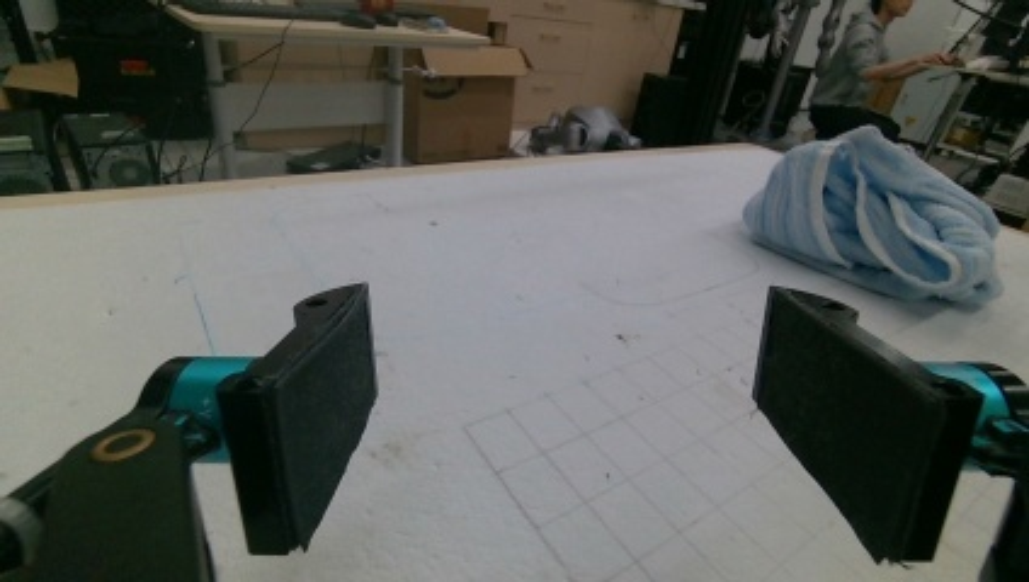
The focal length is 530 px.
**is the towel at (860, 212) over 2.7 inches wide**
yes

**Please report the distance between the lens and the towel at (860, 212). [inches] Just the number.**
13.1

